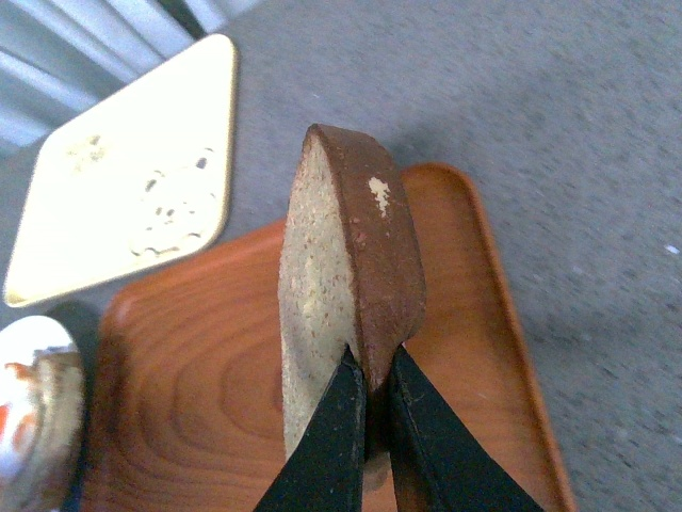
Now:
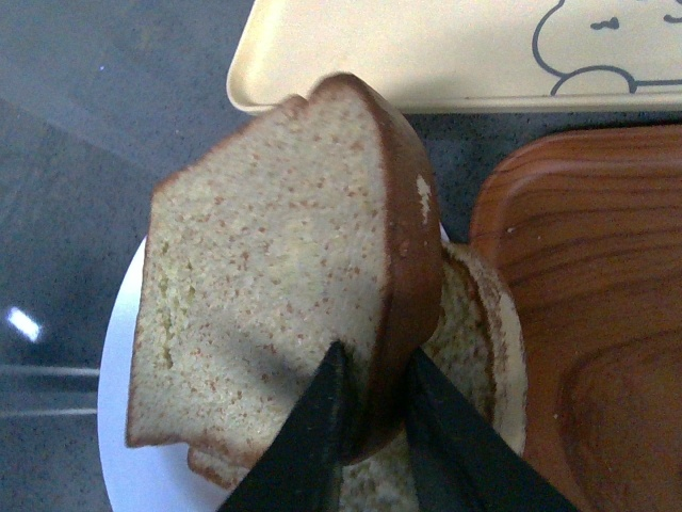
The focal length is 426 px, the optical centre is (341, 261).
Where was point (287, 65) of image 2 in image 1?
[37, 272]
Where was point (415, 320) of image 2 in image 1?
moved
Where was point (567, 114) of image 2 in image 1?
[140, 272]
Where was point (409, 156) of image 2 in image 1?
moved
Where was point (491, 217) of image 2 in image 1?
[113, 330]
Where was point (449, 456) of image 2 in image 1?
on the gripper
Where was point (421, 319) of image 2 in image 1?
moved
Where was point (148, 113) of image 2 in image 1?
out of view
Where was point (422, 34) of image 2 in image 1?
[92, 243]
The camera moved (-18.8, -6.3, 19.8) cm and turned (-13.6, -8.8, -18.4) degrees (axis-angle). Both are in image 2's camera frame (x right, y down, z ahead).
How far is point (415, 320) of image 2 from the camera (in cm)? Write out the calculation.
Same point in image 1: it moved, so can't triangulate
Estimated depth ≈ 9.7 cm
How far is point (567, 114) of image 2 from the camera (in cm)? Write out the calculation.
Same point in image 1: (140, 272)
Lens distortion: small
Corrected for the turn = (140, 272) rotated by (13.6, 8.8, 18.4) degrees = (231, 120)
Parallax in x = 231 − 567 = -336 px
Pixels from centre = 231 − 341 = -110 px
Depth = (focal length × move right − pixels from centre × move ahead) / parallax = (426 × (-18.8) − (-110) × 19.8) / (-336) = (-8008.8 − (-2178)) / (-336) = -5830.8 / (-336) = 17.4 cm
